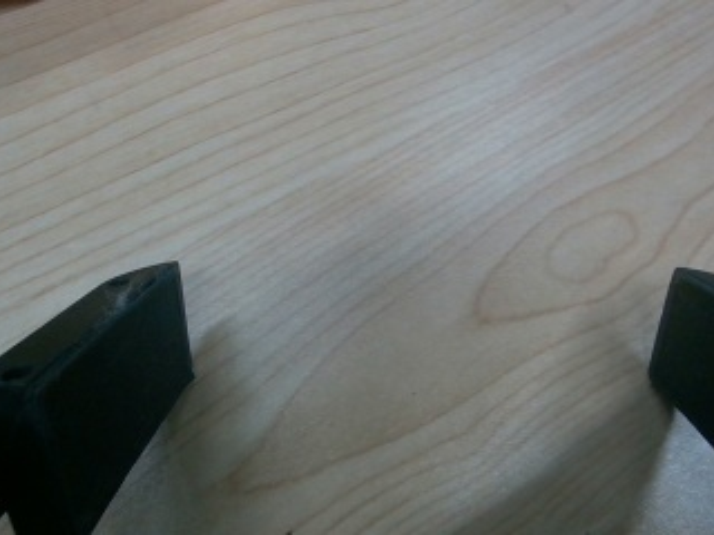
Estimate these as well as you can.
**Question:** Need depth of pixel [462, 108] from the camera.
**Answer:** About 124 mm from the camera.

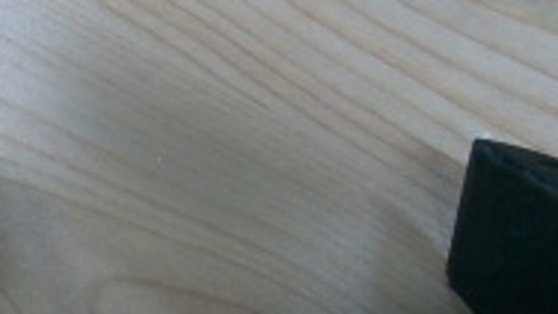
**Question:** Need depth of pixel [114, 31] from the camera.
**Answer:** About 119 mm from the camera.

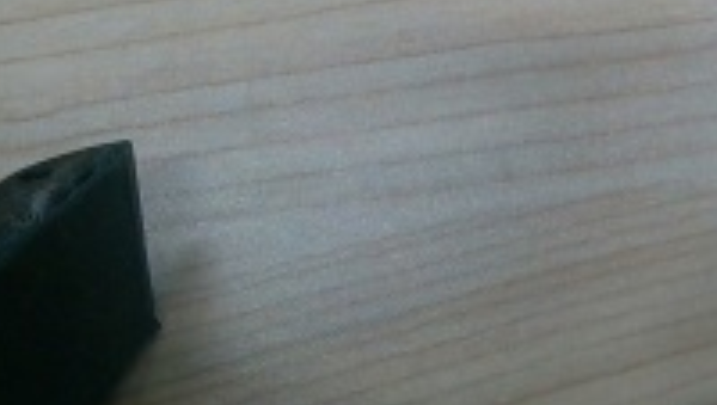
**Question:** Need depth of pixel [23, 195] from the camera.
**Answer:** About 76 mm from the camera.

